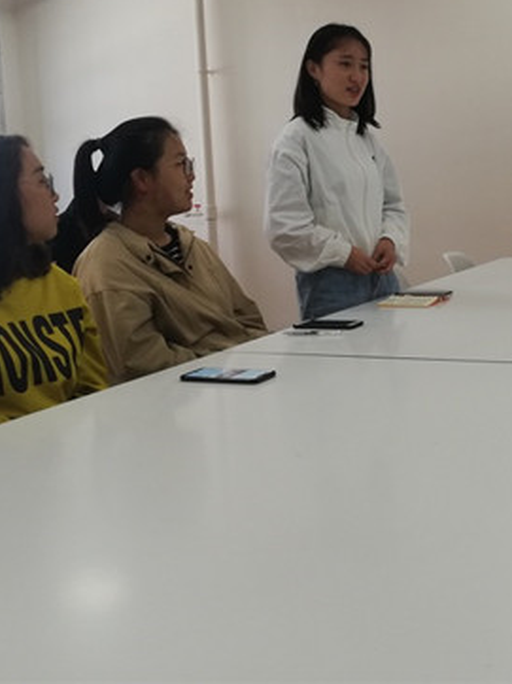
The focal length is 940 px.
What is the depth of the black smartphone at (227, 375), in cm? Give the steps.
Edge pixels: (181, 374), (275, 377)
Actual span across the view: about 17.1 cm
Span in pixels = sqrt((275 - 181)^2 + (377 - 374)^2) = 94 px
Depth = focal length * actual span / span in pixels = 940 * 17.1 / 94 = 171.0 cm
